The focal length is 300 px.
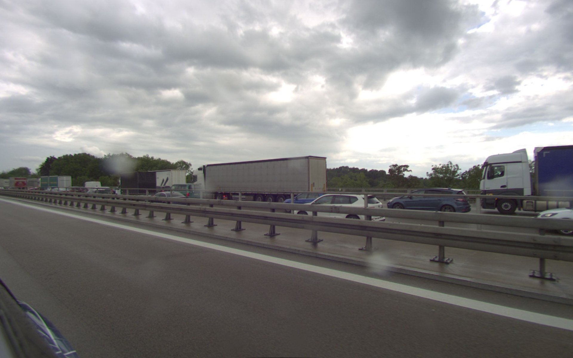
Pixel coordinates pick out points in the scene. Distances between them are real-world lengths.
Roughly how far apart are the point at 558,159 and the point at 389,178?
33831 millimetres

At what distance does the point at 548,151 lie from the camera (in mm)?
17143

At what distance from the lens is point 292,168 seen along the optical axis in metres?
24.0

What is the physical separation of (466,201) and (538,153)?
550cm

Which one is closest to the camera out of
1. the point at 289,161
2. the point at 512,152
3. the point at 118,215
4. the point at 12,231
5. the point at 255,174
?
the point at 12,231

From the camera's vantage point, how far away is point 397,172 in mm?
49554

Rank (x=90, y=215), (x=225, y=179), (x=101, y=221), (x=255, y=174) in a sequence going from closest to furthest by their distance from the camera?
(x=101, y=221)
(x=90, y=215)
(x=255, y=174)
(x=225, y=179)

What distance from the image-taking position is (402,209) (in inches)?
217

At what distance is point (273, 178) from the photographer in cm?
2527

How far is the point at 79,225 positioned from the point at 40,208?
12195 mm

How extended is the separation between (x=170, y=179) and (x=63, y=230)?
3733cm

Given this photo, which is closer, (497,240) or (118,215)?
(497,240)

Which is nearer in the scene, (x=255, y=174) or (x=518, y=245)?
(x=518, y=245)

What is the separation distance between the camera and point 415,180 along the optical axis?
4886cm

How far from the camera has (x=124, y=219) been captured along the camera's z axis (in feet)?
38.4

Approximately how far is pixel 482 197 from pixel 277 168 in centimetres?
1978

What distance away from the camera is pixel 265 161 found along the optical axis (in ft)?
84.3

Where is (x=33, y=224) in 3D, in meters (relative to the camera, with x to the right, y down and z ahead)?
(-9.45, 1.73, 11.32)

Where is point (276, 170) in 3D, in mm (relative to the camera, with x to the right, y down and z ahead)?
(-436, -616, 25081)

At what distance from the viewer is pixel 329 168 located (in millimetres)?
24748

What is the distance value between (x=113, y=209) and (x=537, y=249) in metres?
17.4

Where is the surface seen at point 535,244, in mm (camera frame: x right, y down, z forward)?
(3497, 894, 4114)
